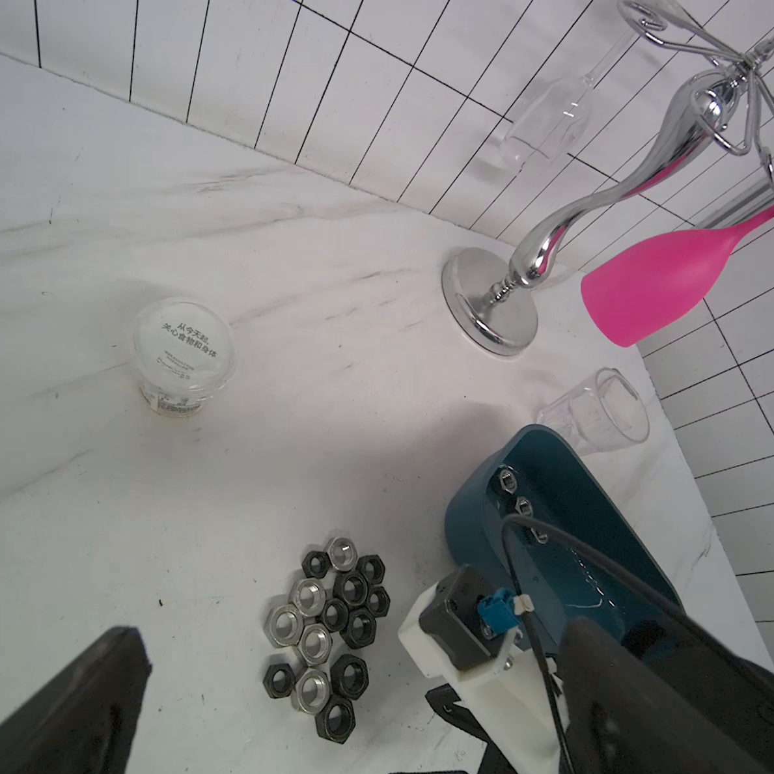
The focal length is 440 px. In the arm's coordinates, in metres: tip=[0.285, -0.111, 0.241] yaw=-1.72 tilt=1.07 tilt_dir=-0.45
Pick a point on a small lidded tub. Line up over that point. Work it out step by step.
Small lidded tub: pixel (182, 351)
Spot straight below the gripper: (162, 656)
Gap right in the picture ≈ -0.029 m, after correcting for the viewing angle (in raw pixels, the point is right of the landing spot)
Gap up in the picture ≈ 0.166 m
Picture right, in the arm's axes = (cos(yaw), sin(yaw)) = (cos(-1.72), sin(-1.72)) = (-0.149, -0.989)
Picture up, in the arm's axes = (-sin(yaw), cos(yaw)) = (0.989, -0.149)
Move = gap right × picture right + gap up × picture up = -0.029 × (-0.149, -0.989) + 0.166 × (0.989, -0.149) = (0.168, 0.004) m
Target = tip + move = (0.285, -0.111) + (0.168, 0.004) = (0.453, -0.107) m
Length of the move = √(0.168² + 0.004²) = 0.168 m
Lined up to begin with (within 0.02 m)? 0.168 ≥ 0.02, so no
